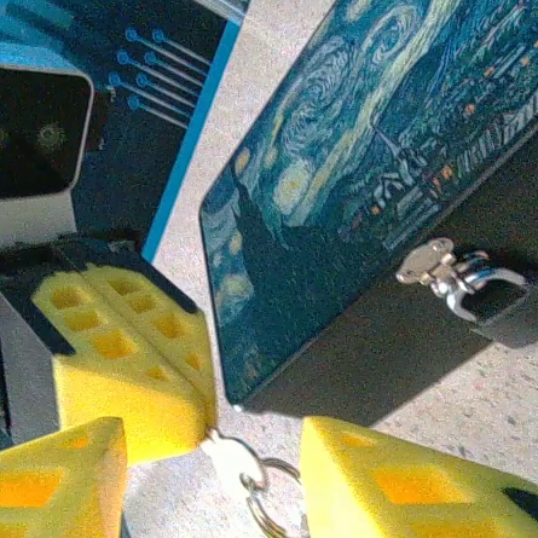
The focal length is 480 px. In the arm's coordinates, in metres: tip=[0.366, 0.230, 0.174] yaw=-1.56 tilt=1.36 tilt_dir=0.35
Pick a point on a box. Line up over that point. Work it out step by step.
Box: pixel (362, 151)
Where the gripper would land: (464, 495)
Gap right in the picture ≈ 0.009 m (measured in the arm's xy plane; from this camera angle, the point appears left of the landing spot)
Gap up in the picture ≈ 0.139 m
Picture right, in the arm's axes = (cos(yaw), sin(yaw)) = (cos(-1.56), sin(-1.56)) = (0.011, -1.000)
Picture up, in the arm's axes = (-sin(yaw), cos(yaw)) = (1.000, 0.011)
Move = gap right × picture right + gap up × picture up = 0.009 × (0.011, -1.000) + 0.139 × (1.000, 0.011) = (0.139, -0.007) m
New position = tip + move = (0.366, 0.230) + (0.139, -0.007) = (0.505, 0.223) m
Length of the move = √(0.139² + (-0.007)²) = 0.139 m
Lined up to begin with (within 0.02 m)? 0.139 ≥ 0.02, so no
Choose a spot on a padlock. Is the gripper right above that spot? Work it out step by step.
Padlock: pixel (513, 311)
Where the gripper would land: (464, 495)
Gap right in the picture ≈ 0.016 m
Gap up in the picture ≈ 0.068 m
Picture right, in the arm's axes = (cos(yaw), sin(yaw)) = (cos(-1.56), sin(-1.56)) = (0.011, -1.000)
Picture up, in the arm's axes = (-sin(yaw), cos(yaw)) = (1.000, 0.011)
Move = gap right × picture right + gap up × picture up = 0.016 × (0.011, -1.000) + 0.068 × (1.000, 0.011) = (0.068, -0.015) m
New position = tip + move = (0.366, 0.230) + (0.068, -0.015) = (0.434, 0.215) m
Length of the move = √(0.068² + (-0.015)²) = 0.070 m
Lined up (within 0.02 m)? 0.070 ≥ 0.02, so no
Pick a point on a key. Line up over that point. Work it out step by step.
Key: pixel (235, 456)
Where the gripper would land: (464, 495)
Gap right in the picture ≈ -0.016 m
Gap up in the picture ≈ 0.004 m
Picture right, in the arm's axes = (cos(yaw), sin(yaw)) = (cos(-1.56), sin(-1.56)) = (0.011, -1.000)
Picture up, in the arm's axes = (-sin(yaw), cos(yaw)) = (1.000, 0.011)
Move = gap right × picture right + gap up × picture up = -0.016 × (0.011, -1.000) + 0.004 × (1.000, 0.011) = (0.004, 0.016) m
New position = tip + move = (0.366, 0.230) + (0.004, 0.016) = (0.370, 0.246) m
Length of the move = √(0.004² + 0.016²) = 0.016 m
Lined up to begin with (within 0.02 m)? 0.016 < 0.02, so yes
